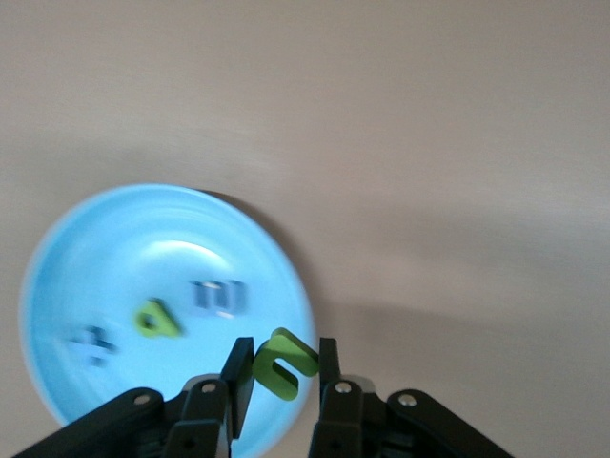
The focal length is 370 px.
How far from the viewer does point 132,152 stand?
25.4 centimetres

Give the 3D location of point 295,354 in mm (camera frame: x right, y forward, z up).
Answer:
(-5, 144, -47)

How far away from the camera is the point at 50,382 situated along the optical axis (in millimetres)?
254

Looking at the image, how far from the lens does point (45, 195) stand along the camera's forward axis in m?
0.264

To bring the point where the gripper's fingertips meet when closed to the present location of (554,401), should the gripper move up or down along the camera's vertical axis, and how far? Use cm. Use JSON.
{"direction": "down", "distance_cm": 4.7}

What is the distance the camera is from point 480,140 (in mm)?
229

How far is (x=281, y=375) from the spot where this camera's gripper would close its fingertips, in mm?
19

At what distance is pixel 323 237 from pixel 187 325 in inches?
4.46

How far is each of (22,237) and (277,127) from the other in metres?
0.206

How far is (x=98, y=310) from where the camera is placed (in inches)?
10.37

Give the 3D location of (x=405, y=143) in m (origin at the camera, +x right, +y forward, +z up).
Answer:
(0.062, 0.234, 0.057)

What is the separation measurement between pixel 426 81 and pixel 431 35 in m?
0.028

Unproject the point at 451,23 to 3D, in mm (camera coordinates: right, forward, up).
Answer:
(88, 224, 128)

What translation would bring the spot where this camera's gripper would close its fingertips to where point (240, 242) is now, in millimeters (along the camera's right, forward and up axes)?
(-33, 75, 56)

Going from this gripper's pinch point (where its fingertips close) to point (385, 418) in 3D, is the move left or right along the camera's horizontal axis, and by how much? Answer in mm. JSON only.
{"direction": "right", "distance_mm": 33}

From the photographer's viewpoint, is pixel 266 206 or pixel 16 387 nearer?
pixel 266 206

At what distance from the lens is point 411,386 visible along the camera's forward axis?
24.8cm

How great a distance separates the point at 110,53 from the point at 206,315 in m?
0.190

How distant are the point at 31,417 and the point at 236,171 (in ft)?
0.817

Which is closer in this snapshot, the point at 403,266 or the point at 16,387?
the point at 403,266

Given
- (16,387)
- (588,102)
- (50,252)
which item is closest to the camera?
(588,102)

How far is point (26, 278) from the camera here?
27.3 cm

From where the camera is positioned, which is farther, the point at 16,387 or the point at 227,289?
the point at 16,387

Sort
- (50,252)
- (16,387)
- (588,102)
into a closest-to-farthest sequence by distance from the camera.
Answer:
(588,102) < (50,252) < (16,387)

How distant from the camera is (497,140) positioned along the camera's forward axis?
0.228 metres

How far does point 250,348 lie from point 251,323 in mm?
99

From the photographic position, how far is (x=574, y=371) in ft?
0.775
